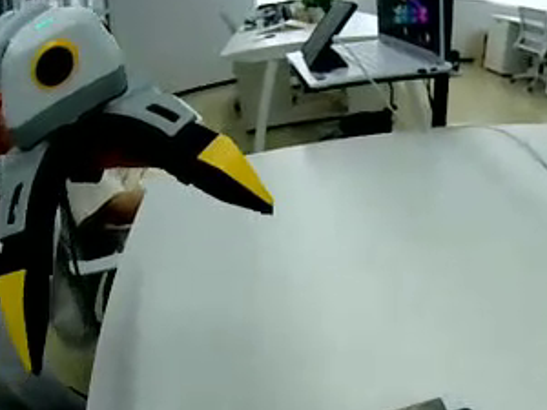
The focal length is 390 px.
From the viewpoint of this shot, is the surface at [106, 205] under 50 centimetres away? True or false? False
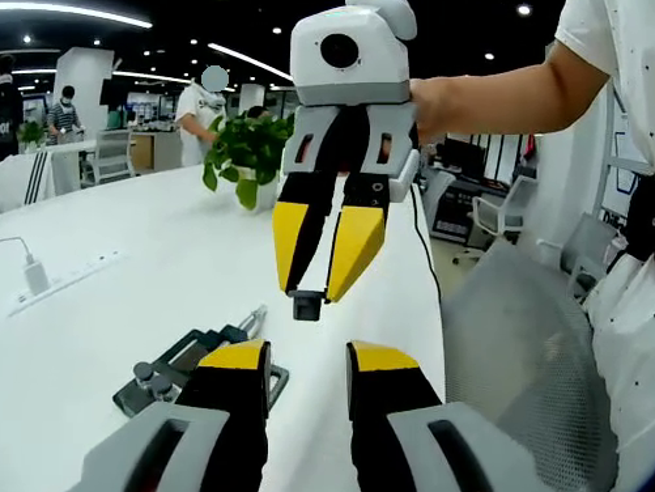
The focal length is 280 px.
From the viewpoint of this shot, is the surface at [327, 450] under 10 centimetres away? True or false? False
